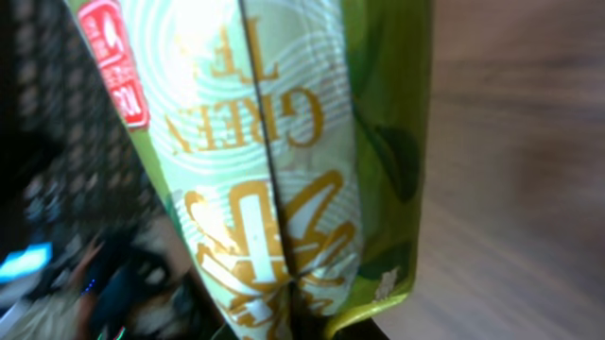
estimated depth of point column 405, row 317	25.9 centimeters
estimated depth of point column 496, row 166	20.4 centimeters
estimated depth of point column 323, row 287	6.2 centimeters
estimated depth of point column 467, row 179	21.8 centimeters
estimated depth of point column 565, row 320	18.0 centimeters
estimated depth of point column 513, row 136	19.6 centimeters
